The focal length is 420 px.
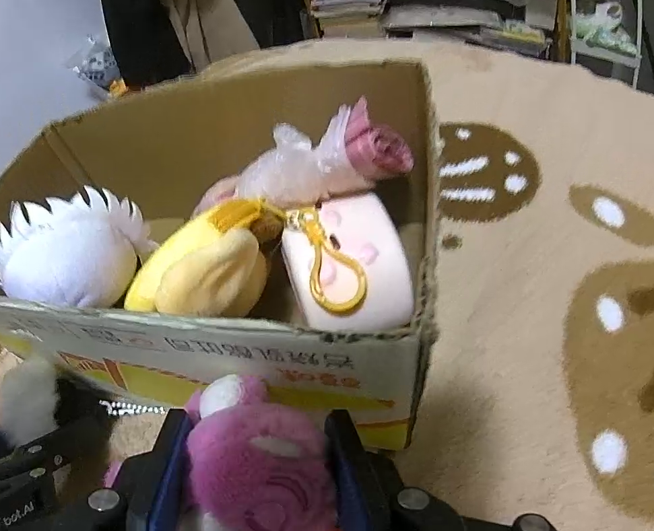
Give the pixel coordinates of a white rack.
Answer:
(602, 1)

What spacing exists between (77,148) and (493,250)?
0.278 meters

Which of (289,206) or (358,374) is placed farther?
(289,206)

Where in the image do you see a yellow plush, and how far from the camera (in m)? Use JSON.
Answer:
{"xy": [198, 266], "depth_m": 0.133}

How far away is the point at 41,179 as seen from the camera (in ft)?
0.739

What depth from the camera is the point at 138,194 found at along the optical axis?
0.277 metres

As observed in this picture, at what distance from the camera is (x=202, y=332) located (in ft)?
0.339

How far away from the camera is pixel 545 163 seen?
0.907 feet

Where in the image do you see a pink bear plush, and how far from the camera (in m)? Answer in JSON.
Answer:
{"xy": [259, 486], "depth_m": 0.081}

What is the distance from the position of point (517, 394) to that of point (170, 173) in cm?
24.2

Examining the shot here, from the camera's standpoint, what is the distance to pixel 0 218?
0.195 metres

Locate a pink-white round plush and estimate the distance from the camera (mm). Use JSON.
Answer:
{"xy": [385, 274], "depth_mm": 179}

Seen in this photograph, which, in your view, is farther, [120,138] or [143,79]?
[143,79]

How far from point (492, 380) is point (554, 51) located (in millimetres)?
1072

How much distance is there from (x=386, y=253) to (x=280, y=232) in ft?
0.163

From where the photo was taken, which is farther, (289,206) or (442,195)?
(442,195)

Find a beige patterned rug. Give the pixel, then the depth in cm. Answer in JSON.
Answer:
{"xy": [595, 340], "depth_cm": 18.8}

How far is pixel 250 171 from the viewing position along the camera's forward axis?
204 mm

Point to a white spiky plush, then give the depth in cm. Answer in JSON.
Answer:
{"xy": [64, 252], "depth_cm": 14.3}

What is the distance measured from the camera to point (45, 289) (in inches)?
5.49

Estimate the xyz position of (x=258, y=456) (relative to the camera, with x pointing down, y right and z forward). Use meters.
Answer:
(0.042, -0.014, 0.085)

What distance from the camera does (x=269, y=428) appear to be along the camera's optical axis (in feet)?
0.301

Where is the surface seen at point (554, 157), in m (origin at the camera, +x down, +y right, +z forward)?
(-0.087, 0.179, 0.281)
